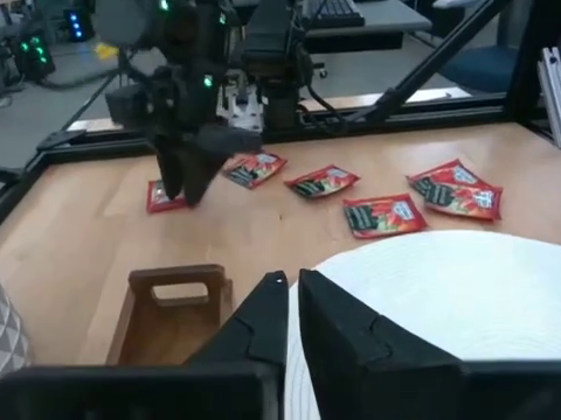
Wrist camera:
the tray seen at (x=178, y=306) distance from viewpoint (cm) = 29.9
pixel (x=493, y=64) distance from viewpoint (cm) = 177.5
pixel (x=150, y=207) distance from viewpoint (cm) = 44.3
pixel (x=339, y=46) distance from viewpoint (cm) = 94.3
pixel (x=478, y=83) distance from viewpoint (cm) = 175.4
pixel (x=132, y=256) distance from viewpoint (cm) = 37.3
